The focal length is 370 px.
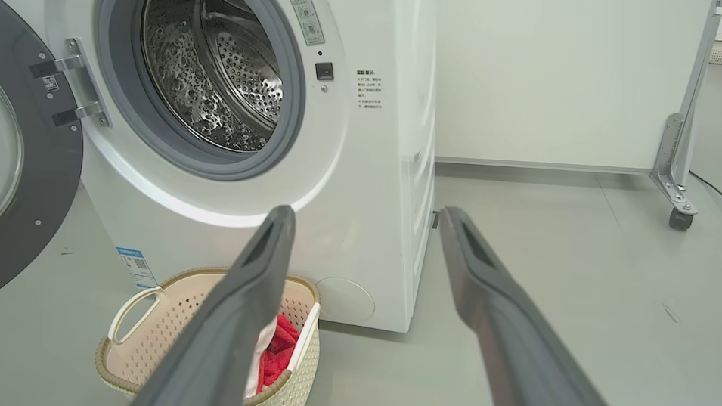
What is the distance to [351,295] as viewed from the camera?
63.8cm

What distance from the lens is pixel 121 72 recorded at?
1.852 feet

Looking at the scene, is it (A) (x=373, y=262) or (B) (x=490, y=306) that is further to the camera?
(A) (x=373, y=262)

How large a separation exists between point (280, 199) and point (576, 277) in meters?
0.638

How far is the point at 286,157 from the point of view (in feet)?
1.801

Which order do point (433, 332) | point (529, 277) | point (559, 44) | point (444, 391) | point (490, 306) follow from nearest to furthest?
point (490, 306) < point (444, 391) < point (433, 332) < point (529, 277) < point (559, 44)

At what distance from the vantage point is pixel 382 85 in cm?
44.3

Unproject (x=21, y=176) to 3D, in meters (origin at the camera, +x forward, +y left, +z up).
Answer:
(0.488, 0.472, 0.037)

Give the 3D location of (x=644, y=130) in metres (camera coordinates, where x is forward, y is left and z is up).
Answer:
(0.968, -0.736, 0.190)

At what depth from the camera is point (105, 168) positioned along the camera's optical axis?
0.626 metres

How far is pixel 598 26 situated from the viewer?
88.9cm

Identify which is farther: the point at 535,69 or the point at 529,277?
the point at 535,69

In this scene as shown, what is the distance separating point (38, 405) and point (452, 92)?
114.3 centimetres

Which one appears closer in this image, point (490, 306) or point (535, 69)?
point (490, 306)

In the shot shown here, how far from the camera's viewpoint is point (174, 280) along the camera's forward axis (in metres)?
0.633

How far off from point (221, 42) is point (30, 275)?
76.8cm

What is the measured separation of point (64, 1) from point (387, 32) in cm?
47.7

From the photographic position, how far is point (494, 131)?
1.077 meters

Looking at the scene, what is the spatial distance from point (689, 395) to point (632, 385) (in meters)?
0.080

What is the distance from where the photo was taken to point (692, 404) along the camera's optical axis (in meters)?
0.529

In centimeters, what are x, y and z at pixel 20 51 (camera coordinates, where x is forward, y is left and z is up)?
(47.9, 46.7, 20.9)

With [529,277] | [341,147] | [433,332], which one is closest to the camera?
[341,147]

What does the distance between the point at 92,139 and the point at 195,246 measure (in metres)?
0.246
